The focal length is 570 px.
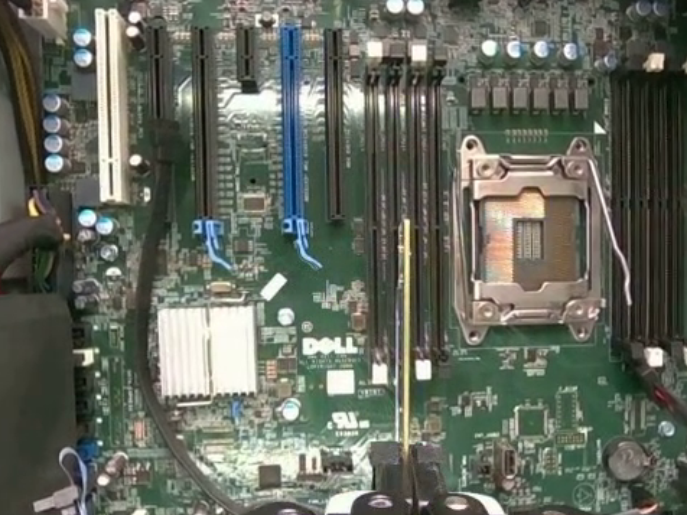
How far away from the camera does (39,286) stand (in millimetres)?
243

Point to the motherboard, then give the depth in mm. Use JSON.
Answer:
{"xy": [264, 410], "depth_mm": 275}

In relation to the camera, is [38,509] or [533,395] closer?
[38,509]

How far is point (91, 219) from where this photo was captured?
265 mm

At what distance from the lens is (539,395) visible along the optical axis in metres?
0.28

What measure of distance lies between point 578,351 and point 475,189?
9.8 centimetres

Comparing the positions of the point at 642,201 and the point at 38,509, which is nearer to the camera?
the point at 38,509

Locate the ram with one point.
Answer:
(404,336)

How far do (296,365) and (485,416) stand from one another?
9.9cm

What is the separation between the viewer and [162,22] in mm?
275

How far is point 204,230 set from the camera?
10.29 inches

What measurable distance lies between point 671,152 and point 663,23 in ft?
0.22

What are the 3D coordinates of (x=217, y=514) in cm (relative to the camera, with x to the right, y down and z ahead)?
(-6.2, 12.5, 27.2)

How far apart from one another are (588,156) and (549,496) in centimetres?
17.5

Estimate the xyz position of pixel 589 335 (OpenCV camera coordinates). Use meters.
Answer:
(0.126, 0.040, 0.284)

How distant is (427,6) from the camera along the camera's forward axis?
0.28 metres

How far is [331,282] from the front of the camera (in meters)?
0.28

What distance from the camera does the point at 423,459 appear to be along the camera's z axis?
142mm
